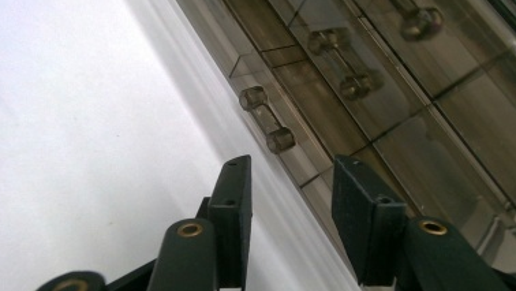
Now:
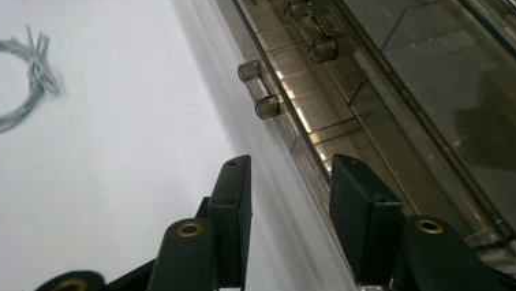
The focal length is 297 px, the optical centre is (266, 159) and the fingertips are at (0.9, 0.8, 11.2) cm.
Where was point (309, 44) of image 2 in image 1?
[341, 81]
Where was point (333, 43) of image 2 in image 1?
[365, 81]
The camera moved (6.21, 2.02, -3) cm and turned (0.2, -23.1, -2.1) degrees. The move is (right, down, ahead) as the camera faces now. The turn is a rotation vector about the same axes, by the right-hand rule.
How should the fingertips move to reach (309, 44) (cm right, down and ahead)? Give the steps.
In image 1: (341, 81)
Lens distortion: small
Corrected for the turn = (341, 81) rotated by (-0.2, 23.1, 2.1) degrees = (496, 71)
Disparity in x = 496 - 309 = 187 px
Pixels from centre = 496 - 266 = 230 px
Depth = (focal length · move right - pixels from centre · move ahead) / disparity = (297 · 6.21 - 230 · (-3)) / 187 = (1844.37 - (-690)) / 187 = 2534.37 / 187 = 13.6 cm
Right of the camera = (x - centre x) · depth / focal length = (309 - 266) · 13.6 / 297 = 2.0 cm
Down from the camera = (y - centre y) · depth / focal length = (44 - 159) · 13.6 / 297 = -5.3 cm
From the fingertips = (right, down, depth) - fingertips = (2.0, -5.3, 13.6) - (0.9, 0.8, 11.2) = (1.1, -6.1, 2.4) cm
Between the fingers? no
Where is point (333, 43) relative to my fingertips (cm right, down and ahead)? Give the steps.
In image 1: (365, 81)
Lens distortion: small
Corrected for the turn = (365, 81) rotated by (-0.2, 23.1, 2.1) degrees = (533, 69)
Disparity in x = 533 - 333 = 200 px
Pixels from centre = 533 - 266 = 267 px
Depth = (focal length · move right - pixels from centre · move ahead) / disparity = (297 · 6.21 - 267 · (-3)) / 200 = (1844.37 - (-801)) / 200 = 2645.37 / 200 = 13.2 cm
Right of the camera = (x - centre x) · depth / focal length = (333 - 266) · 13.2 / 297 = 3.0 cm
Down from the camera = (y - centre y) · depth / focal length = (43 - 159) · 13.2 / 297 = -5.2 cm
From the fingertips = (right, down, depth) - fingertips = (3.0, -5.2, 13.2) - (0.9, 0.8, 11.2) = (2.1, -6.0, 2.0) cm
Between the fingers? no
